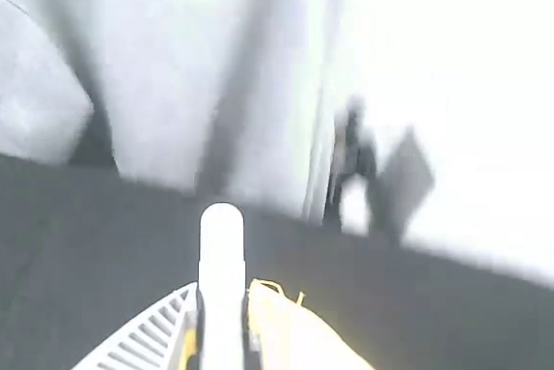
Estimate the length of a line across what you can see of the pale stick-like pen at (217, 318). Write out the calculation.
Actual size ≈ 1.1 cm
Edge pixels: (204, 318), (241, 318)
Apparent size = 241 - 204 = 37 px
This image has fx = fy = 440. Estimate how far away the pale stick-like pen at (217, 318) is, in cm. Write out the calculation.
Depth = focal length · actual size / apparent size = 440 · 1.1 / 37 = 13.1 cm
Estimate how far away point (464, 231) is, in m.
1.067
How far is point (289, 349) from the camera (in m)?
0.097
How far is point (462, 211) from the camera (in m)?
1.090
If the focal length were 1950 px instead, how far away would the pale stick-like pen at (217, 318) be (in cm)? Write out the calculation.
Depth = focal length · actual size / apparent size = 1950 · 1.1 / 37 = 58.0 cm
